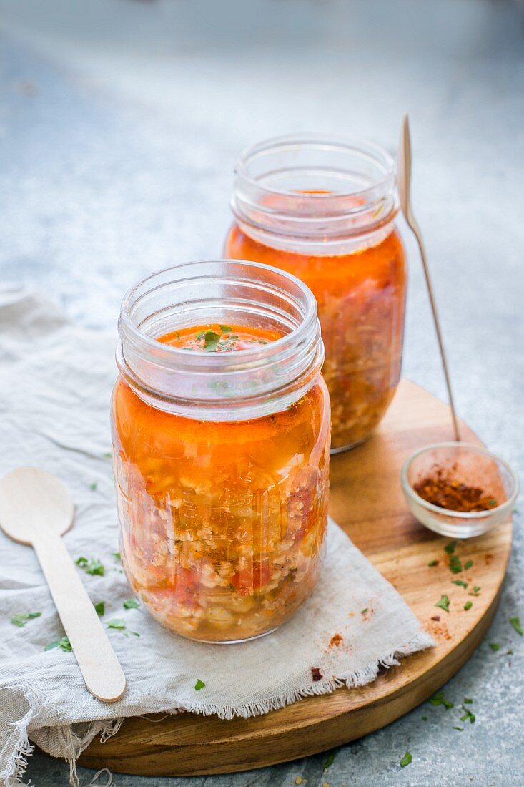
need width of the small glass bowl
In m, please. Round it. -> 0.05
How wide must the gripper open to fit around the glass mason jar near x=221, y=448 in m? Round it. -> 0.08
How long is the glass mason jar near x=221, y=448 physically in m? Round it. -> 0.14
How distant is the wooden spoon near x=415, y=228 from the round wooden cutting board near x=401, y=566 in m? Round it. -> 0.14
